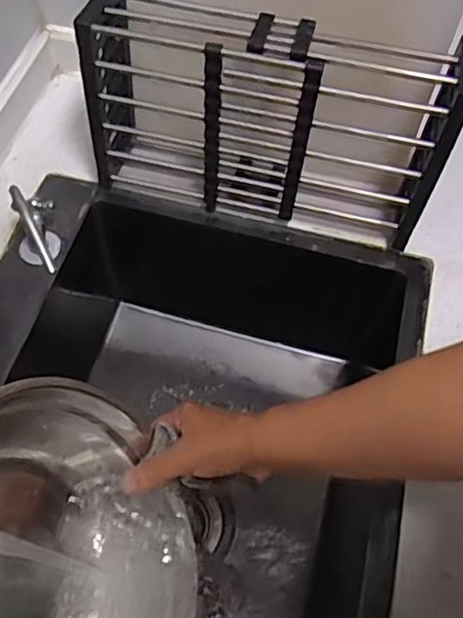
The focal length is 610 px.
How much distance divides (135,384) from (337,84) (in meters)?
0.48

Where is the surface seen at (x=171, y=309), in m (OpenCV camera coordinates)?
(-0.086, 0.000, 0.858)

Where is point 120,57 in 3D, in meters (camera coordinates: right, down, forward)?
(-0.110, -0.245, 0.594)

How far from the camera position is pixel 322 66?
540 millimetres

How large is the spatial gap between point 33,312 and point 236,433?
0.28m

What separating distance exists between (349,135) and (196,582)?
415 millimetres

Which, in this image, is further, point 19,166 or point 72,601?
point 19,166

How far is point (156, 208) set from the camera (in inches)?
27.91

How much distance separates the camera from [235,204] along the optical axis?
68.6cm

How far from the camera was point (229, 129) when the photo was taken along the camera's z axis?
1.990 feet

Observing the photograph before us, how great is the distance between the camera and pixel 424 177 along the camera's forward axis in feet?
1.96

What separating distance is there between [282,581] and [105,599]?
0.946 ft

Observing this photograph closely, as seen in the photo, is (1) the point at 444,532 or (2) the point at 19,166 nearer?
(1) the point at 444,532

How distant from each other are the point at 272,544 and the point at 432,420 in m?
0.40

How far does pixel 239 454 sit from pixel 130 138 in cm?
36.5

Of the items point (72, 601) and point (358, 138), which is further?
point (358, 138)

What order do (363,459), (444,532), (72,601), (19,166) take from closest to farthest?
(363,459)
(72,601)
(444,532)
(19,166)

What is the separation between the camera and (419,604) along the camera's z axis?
50.5 cm

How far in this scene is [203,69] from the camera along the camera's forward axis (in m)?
0.56

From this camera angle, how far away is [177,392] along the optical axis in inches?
31.69

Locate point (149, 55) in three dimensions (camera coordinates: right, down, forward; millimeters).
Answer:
(-78, -237, 571)

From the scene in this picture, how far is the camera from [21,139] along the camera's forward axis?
28.59 inches

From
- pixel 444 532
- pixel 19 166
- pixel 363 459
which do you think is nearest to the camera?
pixel 363 459
